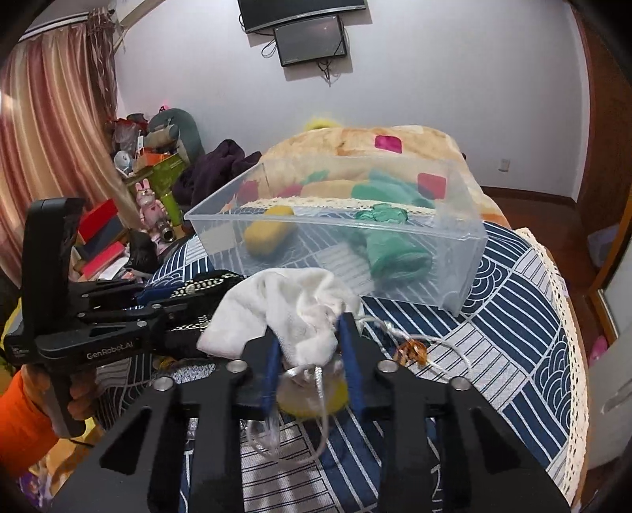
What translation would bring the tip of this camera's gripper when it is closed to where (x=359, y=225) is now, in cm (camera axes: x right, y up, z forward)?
(3.0, 6.0, 2.0)

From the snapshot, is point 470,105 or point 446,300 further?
point 470,105

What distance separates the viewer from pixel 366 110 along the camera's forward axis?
4.090 feet

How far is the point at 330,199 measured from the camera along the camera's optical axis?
351 mm

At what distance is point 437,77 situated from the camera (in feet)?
3.189

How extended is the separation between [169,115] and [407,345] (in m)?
1.968

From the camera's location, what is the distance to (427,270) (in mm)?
152

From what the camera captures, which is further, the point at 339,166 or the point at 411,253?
the point at 339,166

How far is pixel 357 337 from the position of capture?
99mm

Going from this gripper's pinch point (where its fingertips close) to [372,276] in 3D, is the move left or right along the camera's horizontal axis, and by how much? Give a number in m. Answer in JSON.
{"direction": "right", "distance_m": 0.046}

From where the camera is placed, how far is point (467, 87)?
949mm

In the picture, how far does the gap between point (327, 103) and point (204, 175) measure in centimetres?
97.6

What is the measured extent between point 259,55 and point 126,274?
56.43 inches

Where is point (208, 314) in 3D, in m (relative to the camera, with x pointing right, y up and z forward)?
(-0.079, -0.041, 0.178)

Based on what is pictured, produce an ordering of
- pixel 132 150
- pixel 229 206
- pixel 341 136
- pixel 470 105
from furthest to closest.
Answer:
pixel 132 150 → pixel 470 105 → pixel 341 136 → pixel 229 206

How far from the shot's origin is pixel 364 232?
0.501 feet

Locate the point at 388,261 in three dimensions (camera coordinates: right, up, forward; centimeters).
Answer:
(5.5, 0.0, 16.2)

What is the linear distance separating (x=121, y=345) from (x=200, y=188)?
0.760m

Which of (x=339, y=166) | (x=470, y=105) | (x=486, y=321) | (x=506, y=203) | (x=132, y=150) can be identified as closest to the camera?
(x=486, y=321)

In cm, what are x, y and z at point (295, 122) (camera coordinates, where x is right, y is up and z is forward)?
(-8.7, 90.0, 138.5)

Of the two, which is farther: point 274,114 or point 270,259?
point 274,114

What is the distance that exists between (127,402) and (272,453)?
0.452 ft

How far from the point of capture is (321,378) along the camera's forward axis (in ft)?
0.328

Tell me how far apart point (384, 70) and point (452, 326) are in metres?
1.495

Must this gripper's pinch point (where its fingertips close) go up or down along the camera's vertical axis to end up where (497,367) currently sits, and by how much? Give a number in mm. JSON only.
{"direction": "down", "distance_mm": 37}

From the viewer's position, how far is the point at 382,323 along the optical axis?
0.172 meters

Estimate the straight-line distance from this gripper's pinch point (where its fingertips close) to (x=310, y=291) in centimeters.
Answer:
2.1
